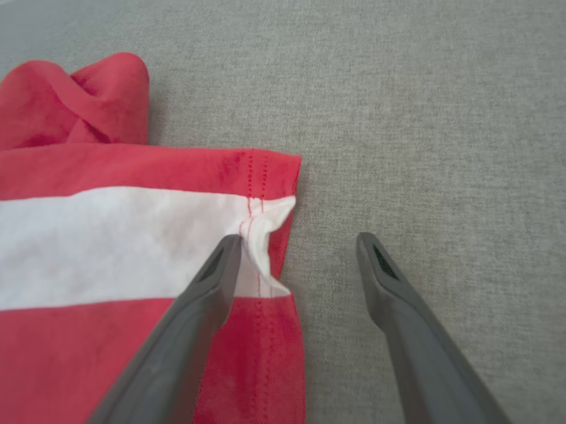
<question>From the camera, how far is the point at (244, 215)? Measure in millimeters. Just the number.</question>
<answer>119</answer>
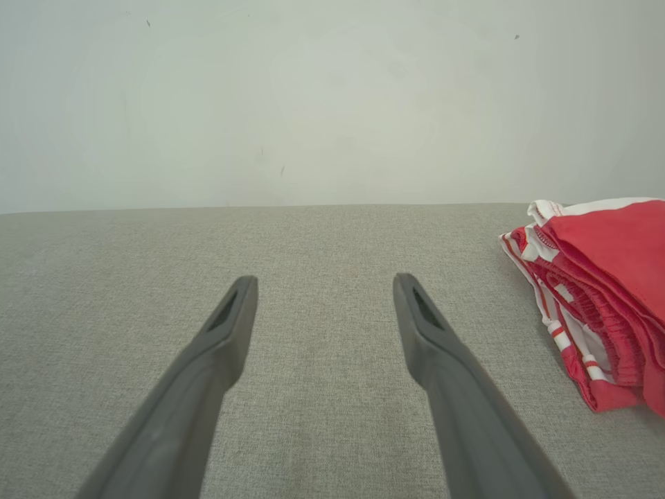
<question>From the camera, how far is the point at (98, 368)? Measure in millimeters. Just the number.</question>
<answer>232</answer>
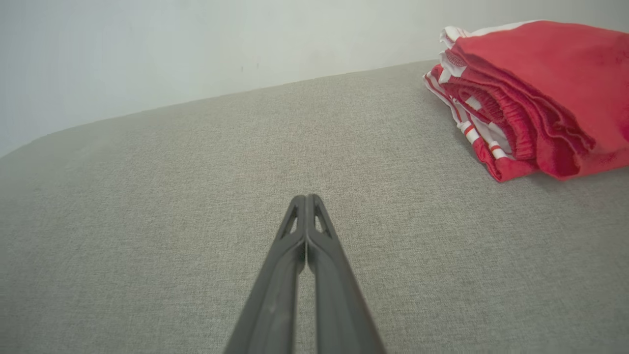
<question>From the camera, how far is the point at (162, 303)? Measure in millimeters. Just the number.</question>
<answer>167</answer>
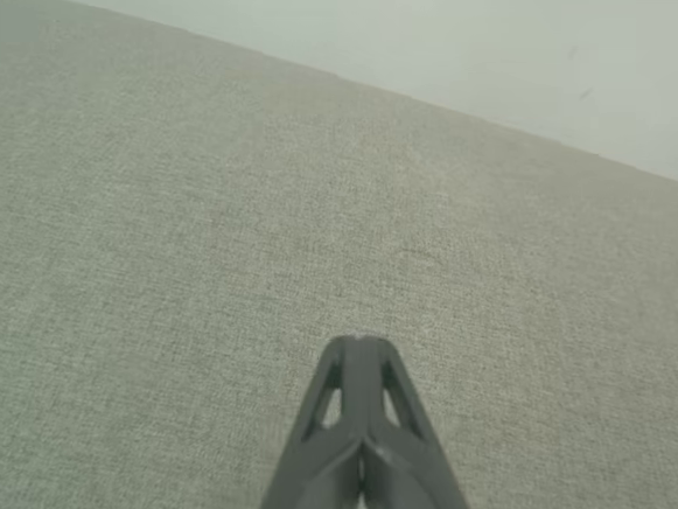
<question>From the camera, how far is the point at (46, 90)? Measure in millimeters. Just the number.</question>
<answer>304</answer>
